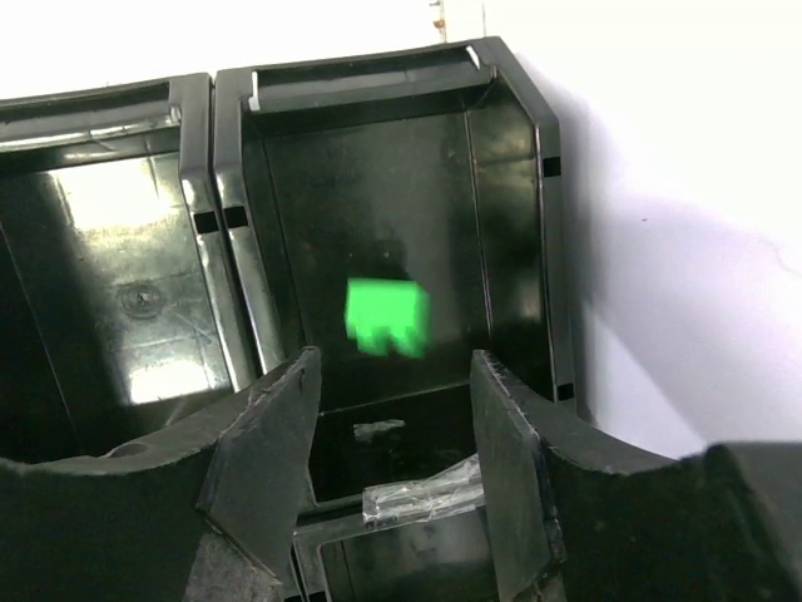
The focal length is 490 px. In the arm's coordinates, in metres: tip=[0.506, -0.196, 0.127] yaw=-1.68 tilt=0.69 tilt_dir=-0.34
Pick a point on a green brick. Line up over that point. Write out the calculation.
Green brick: pixel (386, 316)
Going straight down, the gripper lands at: (365, 292)
Error right in the image: about 0.011 m
Error up in the image: about -0.013 m
Image right, in the arm's axes = (cos(yaw), sin(yaw)) = (cos(-1.68), sin(-1.68)) = (-0.109, -0.994)
Image up, in the arm's axes = (-sin(yaw), cos(yaw)) = (0.994, -0.109)
Move = error right * image right + error up * image up = 0.011 * (-0.109, -0.994) + (-0.013) * (0.994, -0.109) = (-0.014, -0.010) m
New position = tip + move = (0.506, -0.196) + (-0.014, -0.010) = (0.492, -0.206) m
Length of the move = sqrt((-0.014)^2 + (-0.010)^2) = 0.017 m
Lined up before the move (within 0.02 m)? 0.017 < 0.02, so yes
